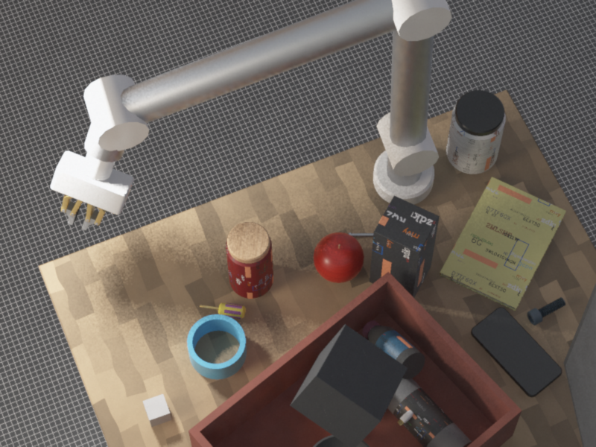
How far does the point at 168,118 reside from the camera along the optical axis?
3.74 meters

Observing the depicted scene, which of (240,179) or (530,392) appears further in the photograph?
(240,179)

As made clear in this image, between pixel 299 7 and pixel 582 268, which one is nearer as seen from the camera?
pixel 582 268

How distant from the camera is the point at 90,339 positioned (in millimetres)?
2566

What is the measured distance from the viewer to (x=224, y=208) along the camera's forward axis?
2.67 meters

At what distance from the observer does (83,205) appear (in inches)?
143.38

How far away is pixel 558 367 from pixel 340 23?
702 mm

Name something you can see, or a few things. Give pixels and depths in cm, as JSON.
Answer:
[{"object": "phone", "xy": [516, 352], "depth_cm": 254.4}, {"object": "bolt", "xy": [544, 311], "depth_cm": 256.3}]

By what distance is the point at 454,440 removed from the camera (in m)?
2.42

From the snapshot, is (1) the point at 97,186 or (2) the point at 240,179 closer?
(1) the point at 97,186

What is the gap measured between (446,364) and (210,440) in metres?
0.39

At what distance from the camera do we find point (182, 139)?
3716 mm

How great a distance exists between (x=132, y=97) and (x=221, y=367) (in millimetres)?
465

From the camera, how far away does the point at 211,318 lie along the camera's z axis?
2.53m

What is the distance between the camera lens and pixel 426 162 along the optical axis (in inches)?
100.74

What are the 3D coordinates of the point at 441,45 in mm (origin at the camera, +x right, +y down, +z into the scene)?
(345, -429, 3825)

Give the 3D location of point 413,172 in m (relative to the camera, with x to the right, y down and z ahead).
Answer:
(0.188, -0.083, 2.576)

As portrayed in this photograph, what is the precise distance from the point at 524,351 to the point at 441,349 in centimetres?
15.7
